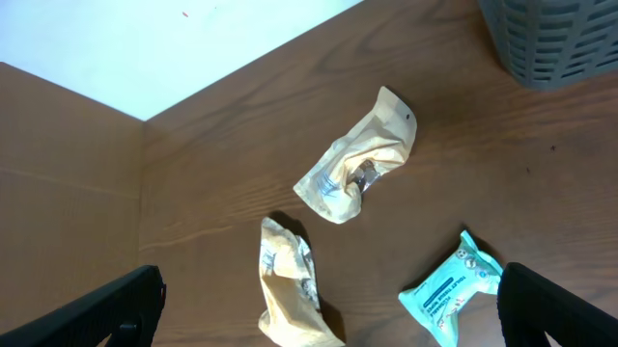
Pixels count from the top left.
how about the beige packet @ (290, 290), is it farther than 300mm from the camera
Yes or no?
Yes.
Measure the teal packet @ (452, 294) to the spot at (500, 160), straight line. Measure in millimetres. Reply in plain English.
About 185mm, straight-line.
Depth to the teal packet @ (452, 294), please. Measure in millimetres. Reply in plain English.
The camera is 354mm from the teal packet @ (452, 294).
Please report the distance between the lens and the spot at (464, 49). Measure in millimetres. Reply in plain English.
That's 465mm.
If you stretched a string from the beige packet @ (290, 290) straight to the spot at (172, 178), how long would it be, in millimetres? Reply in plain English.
It comes to 417mm.
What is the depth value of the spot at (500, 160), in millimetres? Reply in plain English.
Its depth is about 406mm.
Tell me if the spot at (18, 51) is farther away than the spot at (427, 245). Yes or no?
Yes.
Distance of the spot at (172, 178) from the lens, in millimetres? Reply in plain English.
I'd estimate 725mm.
